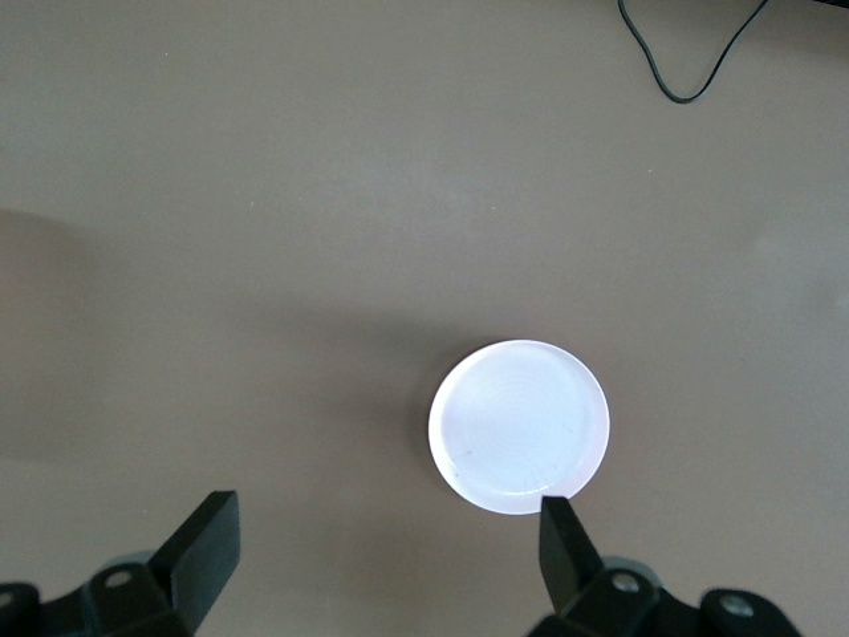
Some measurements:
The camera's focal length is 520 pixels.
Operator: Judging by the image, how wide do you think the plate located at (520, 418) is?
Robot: Edge to edge, the plate located at (520, 418) spans 18.5 cm.
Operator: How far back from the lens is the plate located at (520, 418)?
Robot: Seen from the camera, the plate located at (520, 418) lies at a depth of 53.3 cm.
